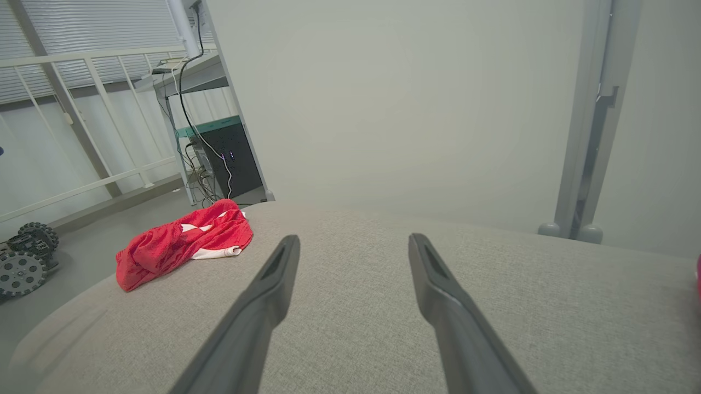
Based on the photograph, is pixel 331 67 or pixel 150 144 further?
pixel 150 144

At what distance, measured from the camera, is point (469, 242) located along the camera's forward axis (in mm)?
352

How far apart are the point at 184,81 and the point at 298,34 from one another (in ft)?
2.37

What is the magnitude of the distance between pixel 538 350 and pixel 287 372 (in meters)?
0.19

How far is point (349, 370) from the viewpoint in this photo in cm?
20.7

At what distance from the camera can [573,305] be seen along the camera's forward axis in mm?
228

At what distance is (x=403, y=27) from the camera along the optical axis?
0.59 m

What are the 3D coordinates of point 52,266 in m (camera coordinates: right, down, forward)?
(-1.476, 0.347, 1.273)

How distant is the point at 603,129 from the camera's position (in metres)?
0.47

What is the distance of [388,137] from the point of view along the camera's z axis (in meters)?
0.72

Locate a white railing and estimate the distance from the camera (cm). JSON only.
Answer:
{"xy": [82, 57], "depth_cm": 173.7}

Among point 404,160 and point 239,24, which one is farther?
point 239,24

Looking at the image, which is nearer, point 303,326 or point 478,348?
point 478,348

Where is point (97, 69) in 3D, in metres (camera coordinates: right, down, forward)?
(-1.764, -0.885, 1.813)

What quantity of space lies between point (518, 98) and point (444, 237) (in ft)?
1.13

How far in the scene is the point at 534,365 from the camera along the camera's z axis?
185 mm

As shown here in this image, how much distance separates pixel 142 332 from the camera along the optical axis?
11.47 inches

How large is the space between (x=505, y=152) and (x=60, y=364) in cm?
75.8
